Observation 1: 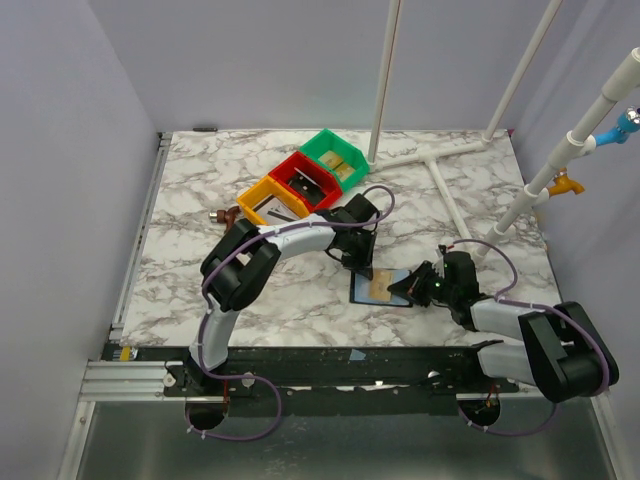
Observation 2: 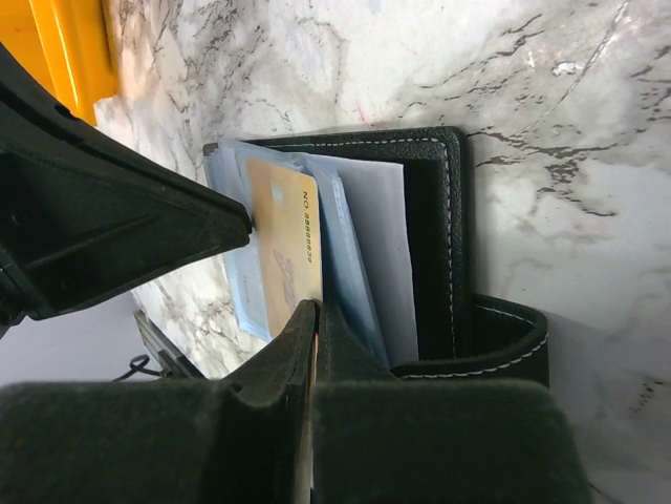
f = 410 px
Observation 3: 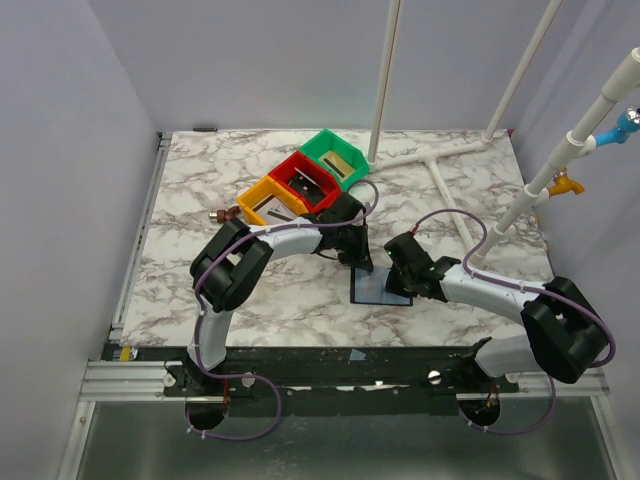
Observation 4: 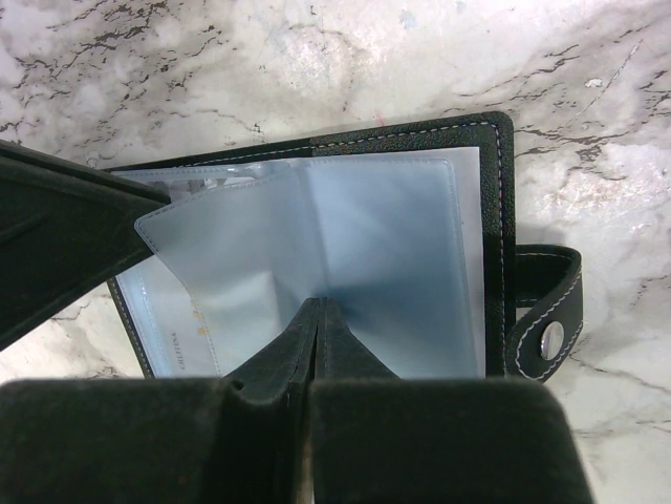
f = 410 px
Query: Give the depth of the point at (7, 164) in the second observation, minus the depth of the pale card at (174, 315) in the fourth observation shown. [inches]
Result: -1.1 in.
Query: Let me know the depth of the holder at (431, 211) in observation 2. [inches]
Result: 3.9 in.
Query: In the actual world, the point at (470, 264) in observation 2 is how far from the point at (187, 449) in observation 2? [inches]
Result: 3.2 in.
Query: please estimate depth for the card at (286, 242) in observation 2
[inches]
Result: 6.1 in.
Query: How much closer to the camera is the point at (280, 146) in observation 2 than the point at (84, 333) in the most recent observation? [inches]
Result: 1.8 in.
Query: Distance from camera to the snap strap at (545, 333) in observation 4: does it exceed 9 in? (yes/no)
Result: No.
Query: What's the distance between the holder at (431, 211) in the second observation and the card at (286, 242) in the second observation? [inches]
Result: 2.8 in.
